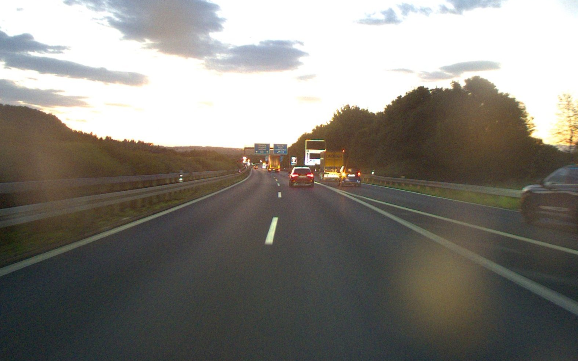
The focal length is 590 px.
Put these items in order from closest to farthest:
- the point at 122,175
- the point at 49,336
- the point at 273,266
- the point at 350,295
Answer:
the point at 49,336 < the point at 350,295 < the point at 273,266 < the point at 122,175

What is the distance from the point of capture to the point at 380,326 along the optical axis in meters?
5.82

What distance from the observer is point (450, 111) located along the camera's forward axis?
75058 mm

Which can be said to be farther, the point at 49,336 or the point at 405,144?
the point at 405,144

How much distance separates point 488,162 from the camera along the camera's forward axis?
2581 inches

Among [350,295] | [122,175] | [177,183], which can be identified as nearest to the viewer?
[350,295]

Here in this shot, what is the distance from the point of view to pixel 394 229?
48.1 feet

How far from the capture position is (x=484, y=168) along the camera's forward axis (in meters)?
66.1

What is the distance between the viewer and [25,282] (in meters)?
7.83

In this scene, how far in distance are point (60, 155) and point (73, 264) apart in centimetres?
694

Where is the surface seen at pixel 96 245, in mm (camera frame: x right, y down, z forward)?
(-3726, 1189, 11547)

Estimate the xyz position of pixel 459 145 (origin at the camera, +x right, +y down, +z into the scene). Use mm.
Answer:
(20492, -3948, 71191)

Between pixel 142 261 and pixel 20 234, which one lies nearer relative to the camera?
pixel 142 261

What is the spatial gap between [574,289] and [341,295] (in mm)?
2938

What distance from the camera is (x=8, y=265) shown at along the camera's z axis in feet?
30.3

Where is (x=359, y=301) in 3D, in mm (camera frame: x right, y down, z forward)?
(794, 1303, 6751)

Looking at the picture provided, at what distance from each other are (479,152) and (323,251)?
61.5m

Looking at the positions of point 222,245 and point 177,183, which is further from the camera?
point 177,183

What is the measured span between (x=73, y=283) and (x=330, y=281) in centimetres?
339

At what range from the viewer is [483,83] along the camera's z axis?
7760 centimetres

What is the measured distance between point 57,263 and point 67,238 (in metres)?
3.23

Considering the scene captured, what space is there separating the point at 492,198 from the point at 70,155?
20.0 m

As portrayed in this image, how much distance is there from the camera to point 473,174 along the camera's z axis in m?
67.9
